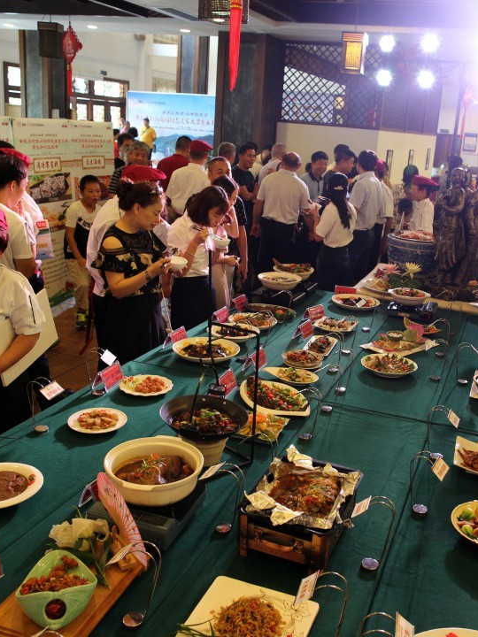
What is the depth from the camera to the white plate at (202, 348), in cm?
286.0
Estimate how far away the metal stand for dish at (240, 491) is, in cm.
178.2
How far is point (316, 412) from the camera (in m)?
2.238
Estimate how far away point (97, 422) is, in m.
2.107
